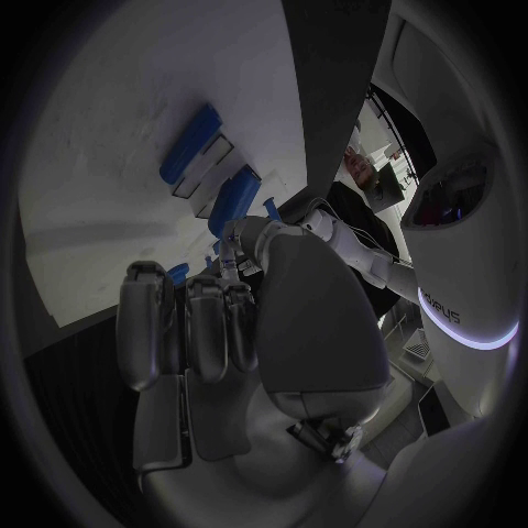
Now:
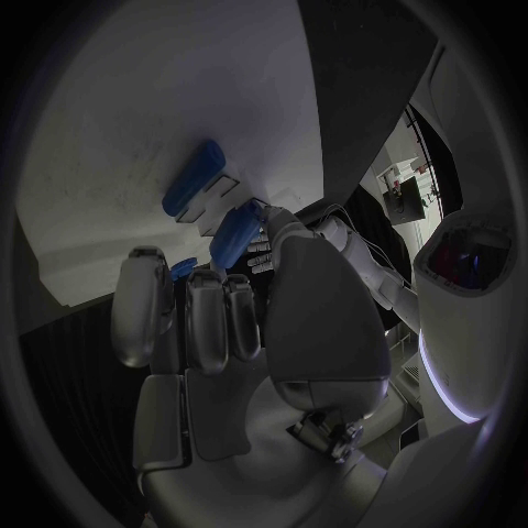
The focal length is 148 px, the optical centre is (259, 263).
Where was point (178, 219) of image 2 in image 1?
[174, 191]
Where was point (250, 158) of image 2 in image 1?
[241, 130]
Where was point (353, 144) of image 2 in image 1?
[330, 121]
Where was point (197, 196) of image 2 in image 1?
[195, 160]
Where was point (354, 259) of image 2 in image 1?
[342, 246]
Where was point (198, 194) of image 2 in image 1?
[196, 157]
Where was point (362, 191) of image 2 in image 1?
[341, 186]
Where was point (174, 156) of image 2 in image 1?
[176, 117]
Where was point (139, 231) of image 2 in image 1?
[131, 213]
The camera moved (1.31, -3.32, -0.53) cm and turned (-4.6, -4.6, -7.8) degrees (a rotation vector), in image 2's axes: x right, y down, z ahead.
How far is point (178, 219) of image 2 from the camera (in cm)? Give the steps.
Match in image 1: (174, 191)
Lens distortion: too large to triangulate
Depth ~ 10.5 cm
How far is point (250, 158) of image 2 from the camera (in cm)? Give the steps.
Match in image 1: (241, 130)
Lens distortion: too large to triangulate
Depth ~ 10.1 cm
